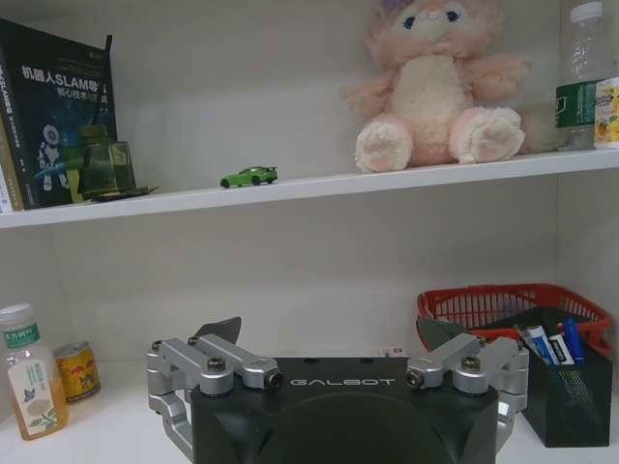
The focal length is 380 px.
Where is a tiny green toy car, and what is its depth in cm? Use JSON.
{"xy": [250, 177], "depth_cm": 50.5}
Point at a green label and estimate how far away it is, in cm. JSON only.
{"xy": [22, 336], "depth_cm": 56.3}
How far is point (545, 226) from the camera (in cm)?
66.1
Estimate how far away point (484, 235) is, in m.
0.68
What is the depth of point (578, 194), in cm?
58.5
